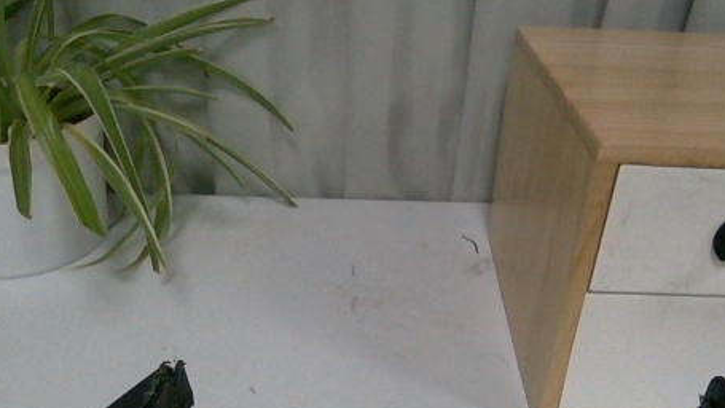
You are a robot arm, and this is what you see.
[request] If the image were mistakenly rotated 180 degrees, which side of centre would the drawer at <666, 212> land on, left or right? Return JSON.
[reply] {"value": "left"}
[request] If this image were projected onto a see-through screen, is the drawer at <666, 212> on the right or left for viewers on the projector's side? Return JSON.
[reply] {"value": "right"}
